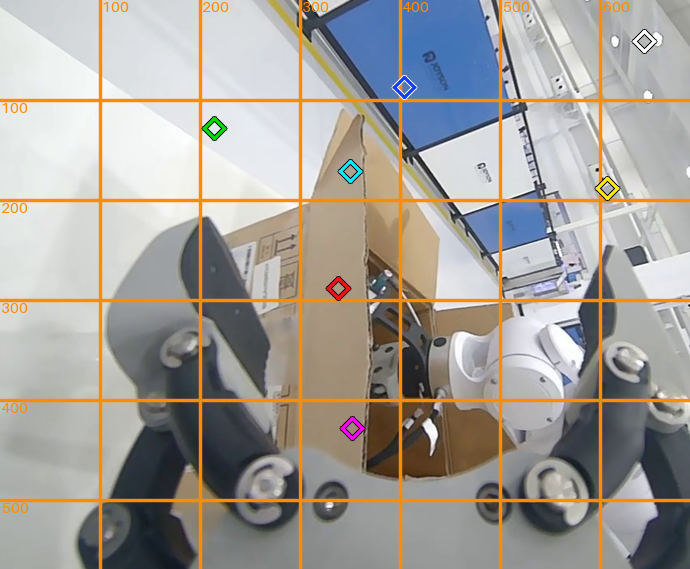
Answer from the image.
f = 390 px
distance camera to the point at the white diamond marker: 5.15 m
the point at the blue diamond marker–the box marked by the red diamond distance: 2.82 m
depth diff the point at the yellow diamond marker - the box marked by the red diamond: 5.69 m
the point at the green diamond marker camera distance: 1.45 m
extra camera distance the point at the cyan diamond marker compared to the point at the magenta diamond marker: 0.07 m
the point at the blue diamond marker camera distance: 2.63 m
